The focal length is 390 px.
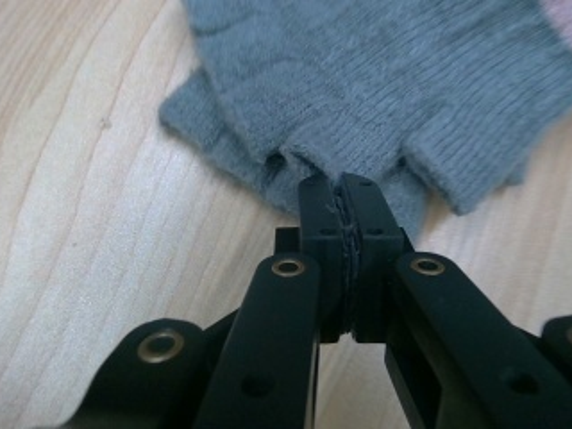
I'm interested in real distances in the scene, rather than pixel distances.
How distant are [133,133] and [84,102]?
21 millimetres

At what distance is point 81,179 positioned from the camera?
129mm

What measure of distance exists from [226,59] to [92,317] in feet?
0.291

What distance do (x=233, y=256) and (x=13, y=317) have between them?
0.217 feet

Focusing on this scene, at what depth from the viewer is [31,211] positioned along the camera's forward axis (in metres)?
0.127

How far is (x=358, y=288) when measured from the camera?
0.268 feet

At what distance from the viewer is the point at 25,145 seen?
0.132 meters

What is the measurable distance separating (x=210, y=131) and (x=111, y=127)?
0.039 meters

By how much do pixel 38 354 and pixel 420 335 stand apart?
109 millimetres

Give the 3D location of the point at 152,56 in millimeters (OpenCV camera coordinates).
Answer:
(-47, -57, 141)

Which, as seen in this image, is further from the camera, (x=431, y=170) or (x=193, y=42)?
(x=193, y=42)

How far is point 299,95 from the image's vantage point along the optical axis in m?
0.118

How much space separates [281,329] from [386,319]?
0.103ft

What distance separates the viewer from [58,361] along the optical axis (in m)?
0.115

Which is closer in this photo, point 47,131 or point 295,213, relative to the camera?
point 295,213

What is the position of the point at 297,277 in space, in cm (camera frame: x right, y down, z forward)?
(0.2, 1.2, 7.3)

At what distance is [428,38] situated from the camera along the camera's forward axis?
0.387ft

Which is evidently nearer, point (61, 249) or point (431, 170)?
point (431, 170)

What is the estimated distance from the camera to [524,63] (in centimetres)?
12.0

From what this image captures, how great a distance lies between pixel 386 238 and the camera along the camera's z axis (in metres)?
0.080

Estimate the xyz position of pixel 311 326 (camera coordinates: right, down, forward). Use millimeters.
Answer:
(4, 18, 61)
